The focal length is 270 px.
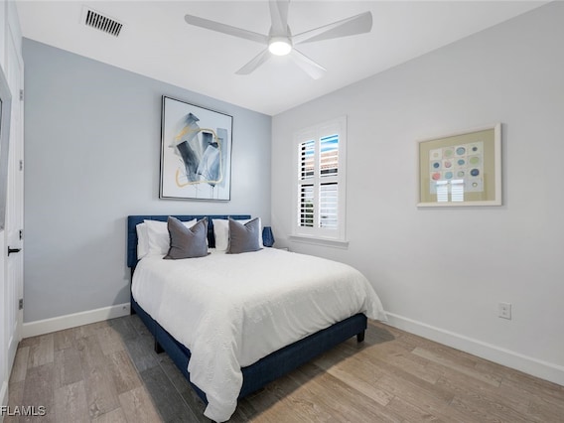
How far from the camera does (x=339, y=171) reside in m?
3.37

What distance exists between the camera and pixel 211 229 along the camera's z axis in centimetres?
361

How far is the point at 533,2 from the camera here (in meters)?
1.92

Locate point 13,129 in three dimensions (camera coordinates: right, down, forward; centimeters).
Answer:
(-203, -62, 216)

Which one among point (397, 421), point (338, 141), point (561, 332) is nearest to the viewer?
point (397, 421)

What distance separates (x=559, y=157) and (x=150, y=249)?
363 cm

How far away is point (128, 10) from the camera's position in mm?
2188

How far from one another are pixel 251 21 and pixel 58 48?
6.47ft

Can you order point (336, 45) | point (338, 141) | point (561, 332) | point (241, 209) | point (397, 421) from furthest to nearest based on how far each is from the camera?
point (241, 209) → point (338, 141) → point (336, 45) → point (561, 332) → point (397, 421)

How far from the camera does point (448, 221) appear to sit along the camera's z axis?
242 centimetres

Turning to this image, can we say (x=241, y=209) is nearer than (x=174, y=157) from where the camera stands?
No

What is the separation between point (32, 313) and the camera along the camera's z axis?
8.62ft

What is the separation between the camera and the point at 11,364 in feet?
6.82

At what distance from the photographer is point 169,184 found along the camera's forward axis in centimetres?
341

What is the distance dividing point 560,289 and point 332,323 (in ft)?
5.47

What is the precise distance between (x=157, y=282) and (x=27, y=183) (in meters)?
1.57

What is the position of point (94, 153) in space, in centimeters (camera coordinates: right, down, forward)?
(-194, -61, 294)

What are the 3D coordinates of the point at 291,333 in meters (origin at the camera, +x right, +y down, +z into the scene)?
(0.07, 0.83, 1.85)

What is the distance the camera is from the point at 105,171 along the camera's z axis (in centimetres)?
300

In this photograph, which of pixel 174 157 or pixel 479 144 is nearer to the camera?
pixel 479 144

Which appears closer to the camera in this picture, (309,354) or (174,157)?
(309,354)

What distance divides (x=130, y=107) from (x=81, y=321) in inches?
91.5

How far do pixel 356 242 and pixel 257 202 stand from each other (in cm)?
180
